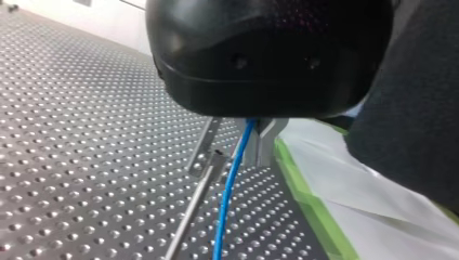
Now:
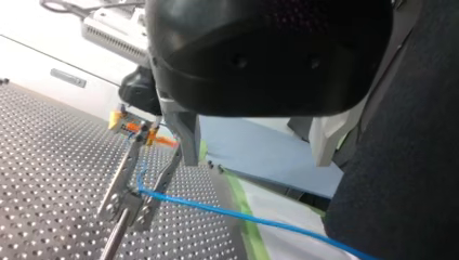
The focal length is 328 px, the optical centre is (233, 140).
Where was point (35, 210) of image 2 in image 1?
[91, 152]
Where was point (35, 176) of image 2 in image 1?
[79, 116]
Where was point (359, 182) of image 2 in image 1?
[385, 101]
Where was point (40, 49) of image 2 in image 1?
out of view
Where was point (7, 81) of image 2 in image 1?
[16, 8]
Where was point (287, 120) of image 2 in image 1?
hidden
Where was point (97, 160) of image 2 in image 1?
[130, 93]
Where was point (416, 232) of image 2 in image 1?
[440, 149]
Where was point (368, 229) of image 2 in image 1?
[391, 147]
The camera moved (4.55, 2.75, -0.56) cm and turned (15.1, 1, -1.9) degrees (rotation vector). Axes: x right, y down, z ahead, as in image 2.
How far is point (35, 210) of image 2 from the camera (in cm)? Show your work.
Same point in image 1: (91, 152)
Lens distortion: small
With the camera's turn undone = (91, 152) rotated by (-15.1, -1, 1.9) degrees = (76, 237)
Disparity in x = 76 − 35 = 41 px
Pixels from centre = 76 − 233 = -157 px
Depth = (focal length × move right − pixels from centre × move ahead) ÷ disparity = (328 × 4.55 − (-157) × (-0.56)) ÷ 41 = (1492.4 − 87.92) ÷ 41 = 1404.48 ÷ 41 = 34.3 cm
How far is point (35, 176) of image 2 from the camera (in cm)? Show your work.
Same point in image 1: (79, 116)
Lens distortion: small
With the camera's turn undone = (79, 116) rotated by (-15.1, -1, 1.9) degrees = (69, 198)
Disparity in x = 69 − 35 = 34 px
Pixels from centre = 69 − 233 = -164 px
Depth = (focal length × move right − pixels from centre × move ahead) ÷ disparity = (328 × 4.55 − (-164) × (-0.56)) ÷ 34 = (1492.4 − 91.84) ÷ 34 = 1400.56 ÷ 34 = 41.2 cm
